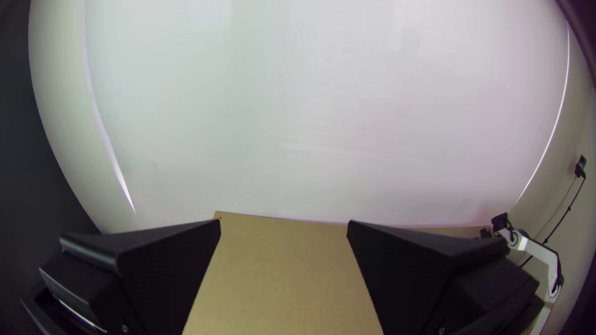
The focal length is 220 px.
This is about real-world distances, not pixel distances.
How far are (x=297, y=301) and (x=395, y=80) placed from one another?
21.88 inches

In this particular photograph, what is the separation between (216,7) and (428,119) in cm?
53.8

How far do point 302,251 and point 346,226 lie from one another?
17.3cm

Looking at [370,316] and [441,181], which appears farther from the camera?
[441,181]

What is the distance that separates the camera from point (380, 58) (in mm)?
363

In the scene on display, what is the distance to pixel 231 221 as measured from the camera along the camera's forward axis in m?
0.632

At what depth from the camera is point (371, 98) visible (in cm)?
42.1

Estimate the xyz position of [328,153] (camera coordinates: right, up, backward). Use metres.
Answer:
(0.106, 0.040, -0.515)

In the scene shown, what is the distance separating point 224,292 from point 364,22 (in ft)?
2.215

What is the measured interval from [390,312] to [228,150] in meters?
0.509

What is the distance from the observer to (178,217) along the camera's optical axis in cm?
71.2

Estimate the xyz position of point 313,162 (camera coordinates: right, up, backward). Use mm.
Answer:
(73, 19, -533)

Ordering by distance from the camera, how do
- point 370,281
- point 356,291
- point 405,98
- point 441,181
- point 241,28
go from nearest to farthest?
point 370,281 < point 241,28 < point 405,98 < point 356,291 < point 441,181

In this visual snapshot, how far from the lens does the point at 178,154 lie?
21.33 inches

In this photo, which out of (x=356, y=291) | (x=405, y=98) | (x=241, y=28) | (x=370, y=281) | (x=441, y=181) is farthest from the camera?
(x=441, y=181)

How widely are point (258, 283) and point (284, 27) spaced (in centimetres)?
57.9

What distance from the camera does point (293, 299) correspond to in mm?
454

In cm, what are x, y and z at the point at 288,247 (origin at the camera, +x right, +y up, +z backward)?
(1.2, -21.8, -57.5)

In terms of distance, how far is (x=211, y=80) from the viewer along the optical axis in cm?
42.0

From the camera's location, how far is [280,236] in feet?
1.987

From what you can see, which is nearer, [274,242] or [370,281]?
[370,281]

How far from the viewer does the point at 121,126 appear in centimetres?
49.8

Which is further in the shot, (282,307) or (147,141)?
(147,141)
